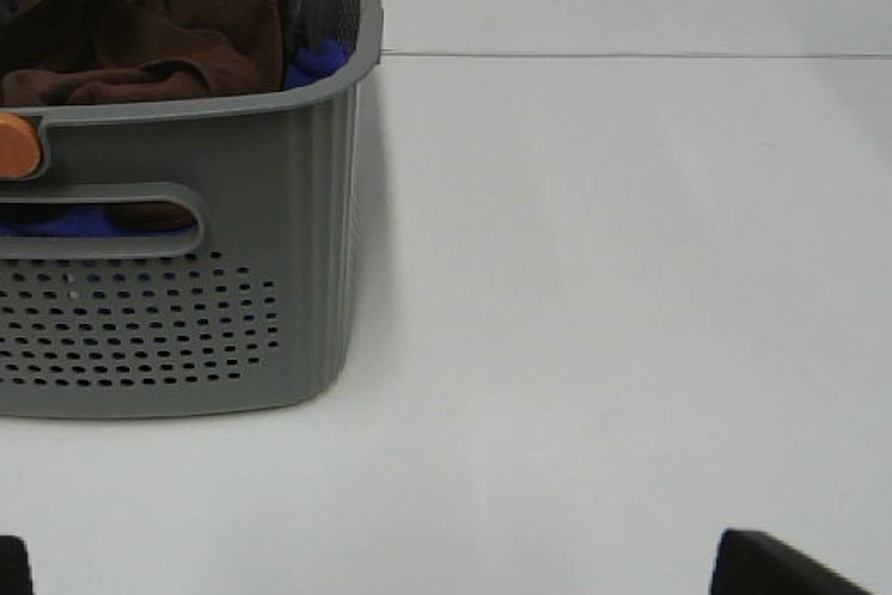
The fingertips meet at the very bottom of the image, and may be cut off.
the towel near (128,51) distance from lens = 46.0cm
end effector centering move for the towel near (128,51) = left: 12.6cm, then up: 7.2cm
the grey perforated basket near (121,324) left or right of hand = left
